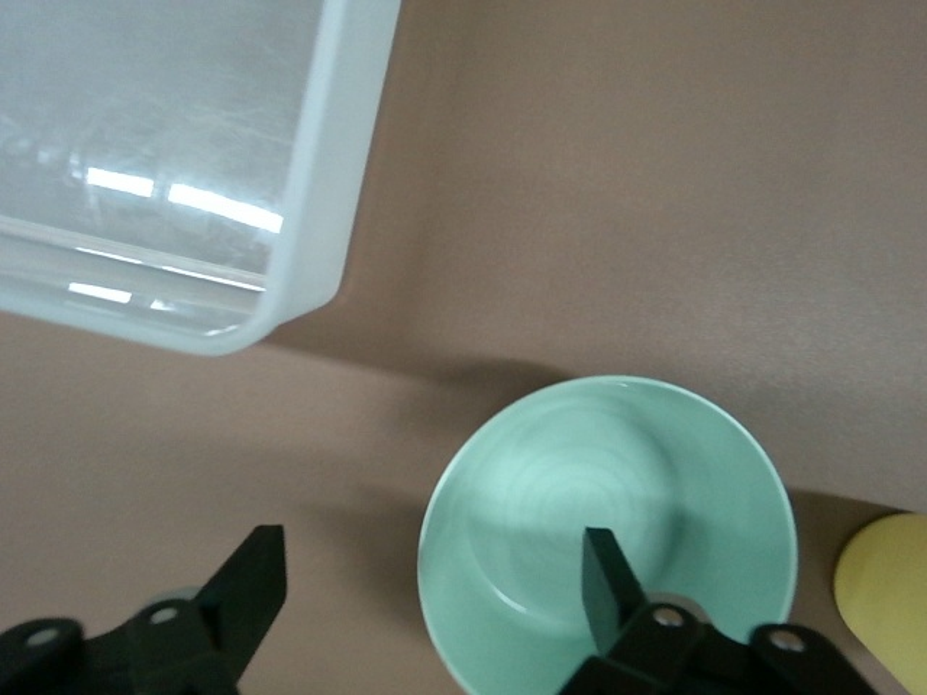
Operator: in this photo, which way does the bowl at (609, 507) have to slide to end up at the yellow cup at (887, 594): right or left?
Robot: Right
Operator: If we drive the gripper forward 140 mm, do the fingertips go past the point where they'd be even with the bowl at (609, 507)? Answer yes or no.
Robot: Yes
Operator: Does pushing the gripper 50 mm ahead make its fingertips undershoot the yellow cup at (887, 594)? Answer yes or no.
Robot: No
